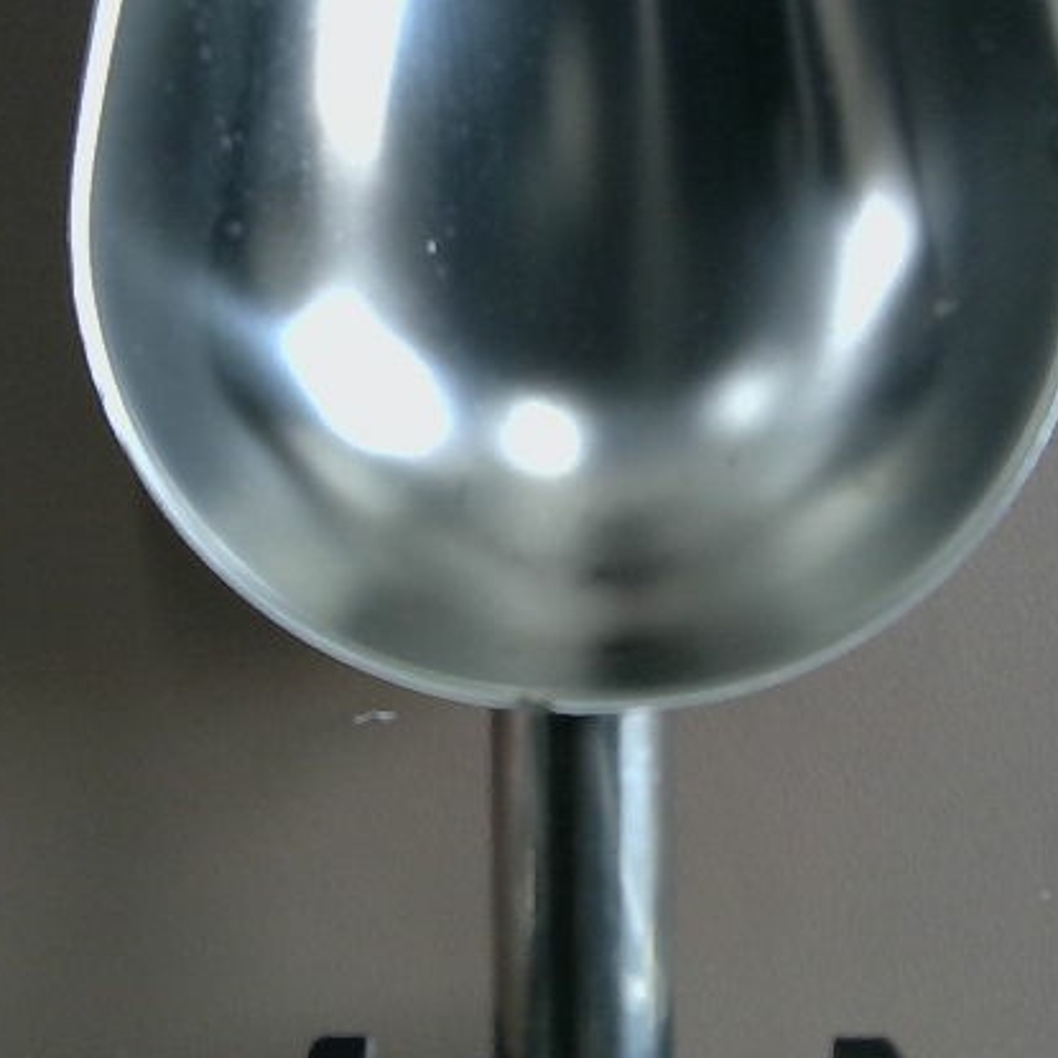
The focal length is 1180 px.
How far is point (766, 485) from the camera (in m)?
0.13
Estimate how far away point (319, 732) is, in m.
0.16
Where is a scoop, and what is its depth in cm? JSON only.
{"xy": [582, 217], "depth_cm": 13.9}
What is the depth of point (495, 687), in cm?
11.4
